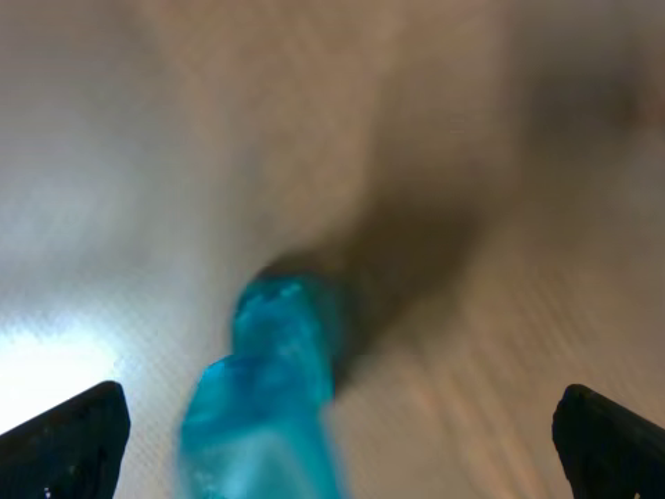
From the look of it, the spot at pixel <542, 56> is 21.5 cm from the camera.
The distance from the spot at pixel <431, 136> to the spot at pixel <65, 480> is 19.1 cm.
Of the spot at pixel <132, 28> and the spot at pixel <514, 356>, the one farther from the camera is the spot at pixel <514, 356>.
From the look of it, the spot at pixel <431, 136> is 21.6 cm from the camera.
Between the spot at pixel <87, 366> and the spot at pixel <542, 56>, the distance is 26.5 cm.
The camera sees the spot at pixel <457, 409> at a depth of 23.6 cm.
